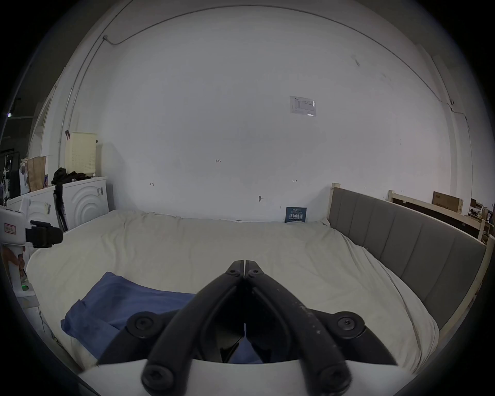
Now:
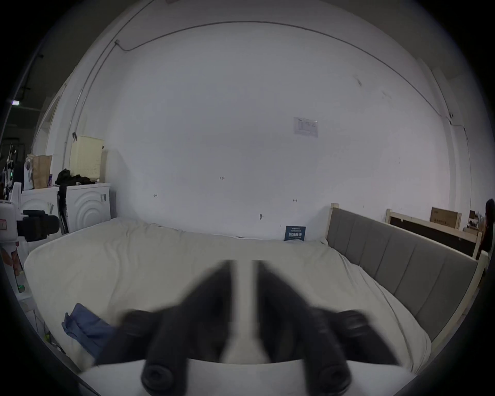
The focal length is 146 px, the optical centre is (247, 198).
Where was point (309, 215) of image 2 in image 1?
[309, 196]
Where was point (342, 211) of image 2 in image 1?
[344, 190]
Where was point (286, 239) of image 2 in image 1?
[287, 221]
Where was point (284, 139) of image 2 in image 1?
[281, 118]
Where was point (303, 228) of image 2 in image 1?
[304, 209]
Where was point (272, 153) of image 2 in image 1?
[269, 133]
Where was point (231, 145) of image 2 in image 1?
[226, 126]
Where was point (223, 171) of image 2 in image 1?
[219, 153]
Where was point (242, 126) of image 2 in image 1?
[236, 106]
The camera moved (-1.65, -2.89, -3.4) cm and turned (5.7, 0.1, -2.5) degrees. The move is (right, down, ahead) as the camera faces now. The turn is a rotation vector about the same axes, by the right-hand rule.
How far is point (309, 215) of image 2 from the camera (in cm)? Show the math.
In image 1: (309, 196)
Lens distortion: small
With the camera's turn undone = (309, 196) rotated by (-5.7, -0.1, 2.5) degrees = (309, 213)
Disparity in y = 213 - 215 = -2 px, too small to triangulate
Estimated depth ≈ 116.7 cm
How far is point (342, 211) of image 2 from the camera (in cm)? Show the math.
In image 1: (344, 190)
Lens distortion: too large to triangulate
Estimated depth ≈ 92.0 cm
